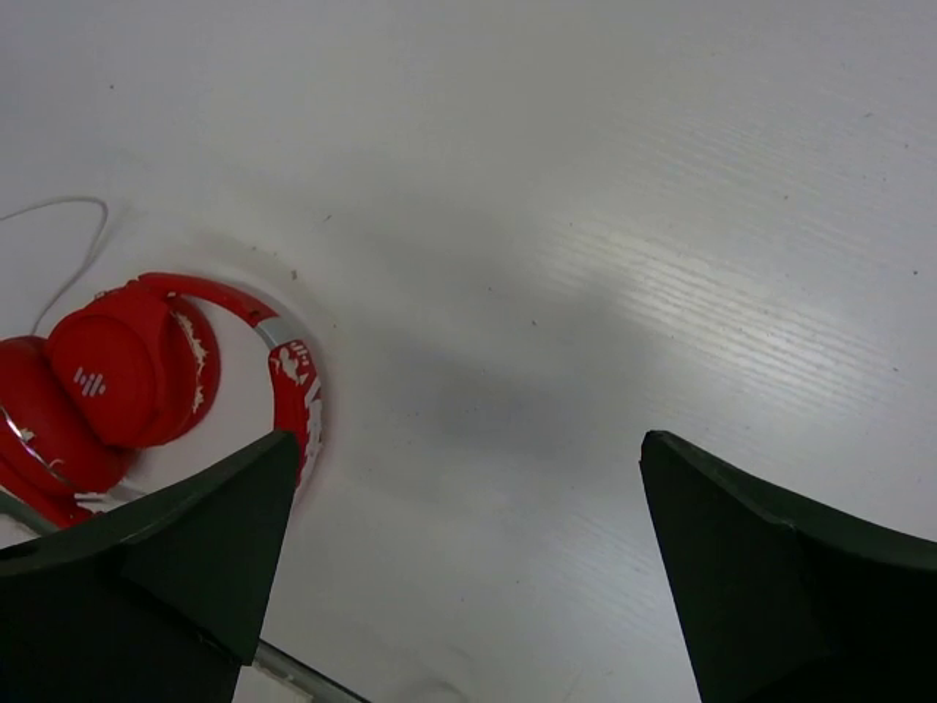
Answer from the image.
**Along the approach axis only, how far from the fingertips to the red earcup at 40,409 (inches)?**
Something like 3.2 in.

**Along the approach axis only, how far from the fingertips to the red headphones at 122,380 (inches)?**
Something like 3.9 in.

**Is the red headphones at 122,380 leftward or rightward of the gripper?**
Left, I think.

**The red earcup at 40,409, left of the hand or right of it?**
I'm going with left.

